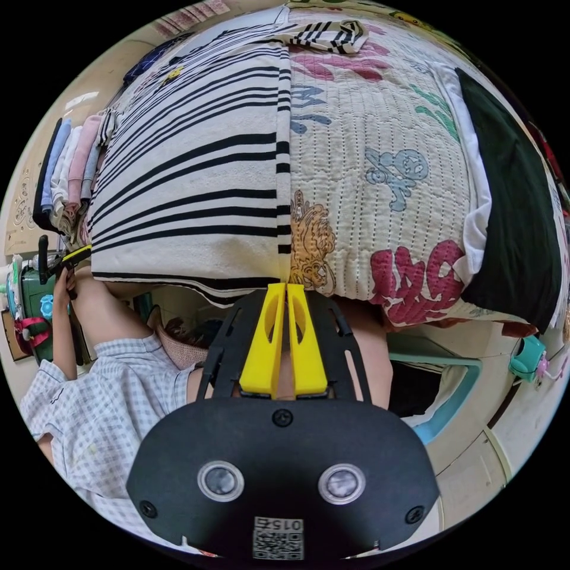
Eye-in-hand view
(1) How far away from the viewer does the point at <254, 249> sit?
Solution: Looking through the camera, the point at <254, 249> is about 19.2 centimetres away.
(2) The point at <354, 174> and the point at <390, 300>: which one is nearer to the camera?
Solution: Looking at the point at <354, 174> and the point at <390, 300>, the camera sits closer to the point at <354, 174>.
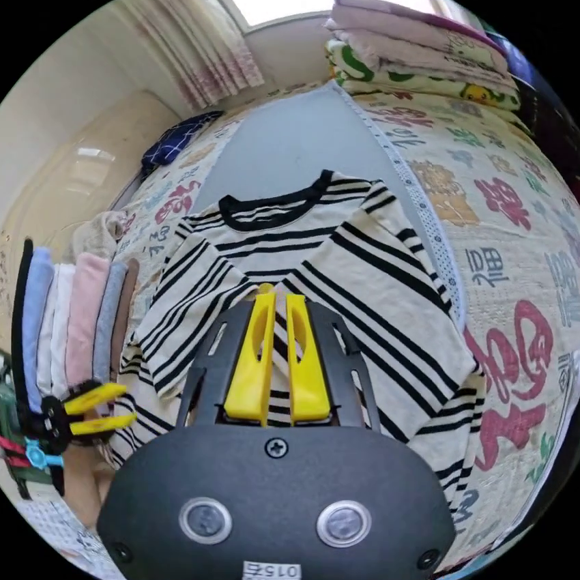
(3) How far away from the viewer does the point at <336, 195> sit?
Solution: Looking through the camera, the point at <336, 195> is about 34.3 centimetres away.
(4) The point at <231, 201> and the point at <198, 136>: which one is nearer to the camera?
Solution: Looking at the point at <231, 201> and the point at <198, 136>, the camera sits closer to the point at <231, 201>.
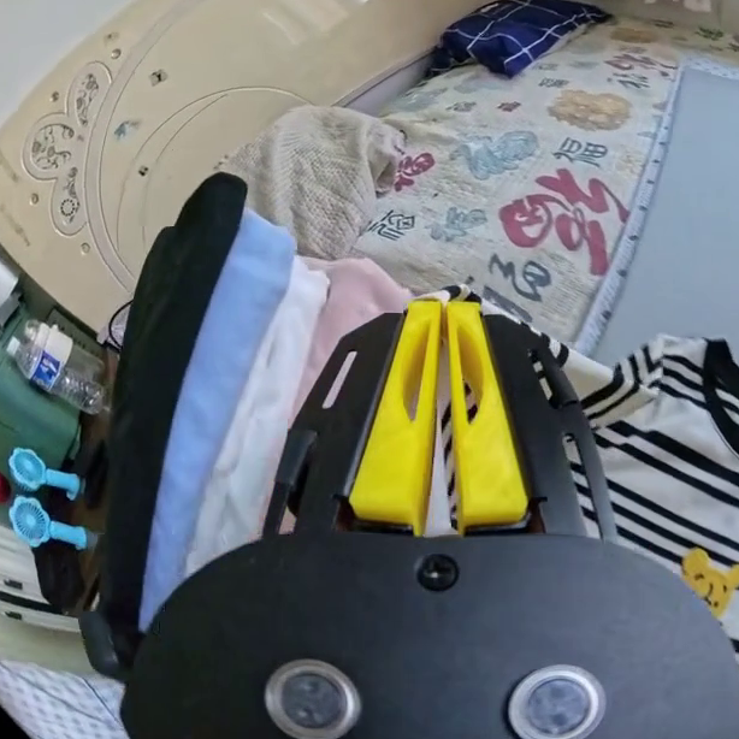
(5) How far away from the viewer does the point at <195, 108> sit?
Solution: Looking through the camera, the point at <195, 108> is about 76.5 centimetres away.
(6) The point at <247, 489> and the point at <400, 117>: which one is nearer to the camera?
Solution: Looking at the point at <247, 489> and the point at <400, 117>, the camera sits closer to the point at <247, 489>.
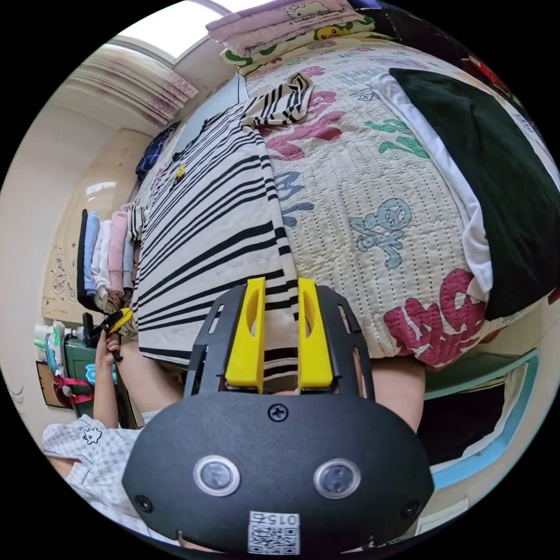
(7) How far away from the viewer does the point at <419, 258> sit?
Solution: Looking through the camera, the point at <419, 258> is about 15.9 centimetres away.
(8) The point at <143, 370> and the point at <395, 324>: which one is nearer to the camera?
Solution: Looking at the point at <143, 370> and the point at <395, 324>, the camera sits closer to the point at <395, 324>.
